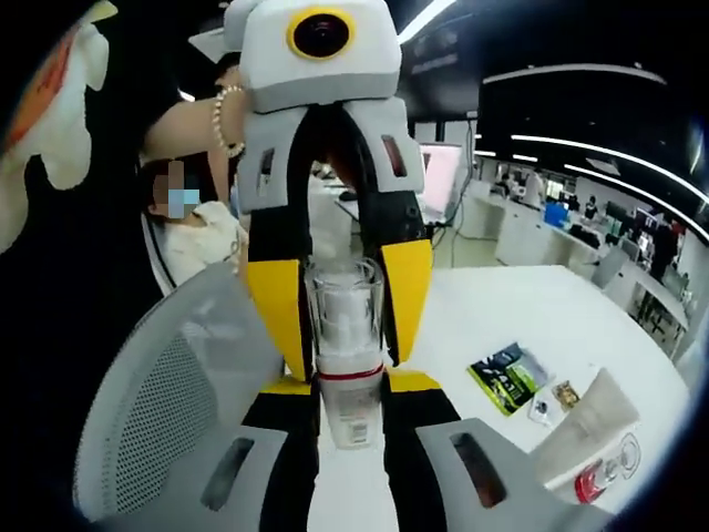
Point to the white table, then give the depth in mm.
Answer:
[487, 305], 496 mm

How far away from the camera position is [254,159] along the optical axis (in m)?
0.097

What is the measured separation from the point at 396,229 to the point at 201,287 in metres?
0.239

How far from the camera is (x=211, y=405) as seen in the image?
19.3cm

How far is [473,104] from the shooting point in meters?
0.394

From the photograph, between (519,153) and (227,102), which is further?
(519,153)

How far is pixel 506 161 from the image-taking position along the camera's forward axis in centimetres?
382.0

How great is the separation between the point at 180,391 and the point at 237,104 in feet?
0.898

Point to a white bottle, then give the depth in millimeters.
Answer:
[351,399], 90 millimeters

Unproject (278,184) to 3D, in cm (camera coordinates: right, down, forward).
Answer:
(-3.1, -3.6, 9.3)

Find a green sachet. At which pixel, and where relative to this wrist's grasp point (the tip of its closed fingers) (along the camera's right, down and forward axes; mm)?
(504, 370), offset (247, 118, 178)

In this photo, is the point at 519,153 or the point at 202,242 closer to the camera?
the point at 202,242

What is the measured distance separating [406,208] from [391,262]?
2.4cm

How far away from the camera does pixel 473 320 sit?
1.448 feet

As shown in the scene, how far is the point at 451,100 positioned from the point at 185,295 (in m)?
0.679

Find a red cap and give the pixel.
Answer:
(586,484)

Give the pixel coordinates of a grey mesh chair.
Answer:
[166,388]

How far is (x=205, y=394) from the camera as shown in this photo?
193 mm

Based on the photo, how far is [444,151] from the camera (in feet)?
2.089

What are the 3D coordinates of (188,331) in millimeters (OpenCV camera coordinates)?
(-171, 67, 199)

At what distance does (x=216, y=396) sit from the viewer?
0.206m
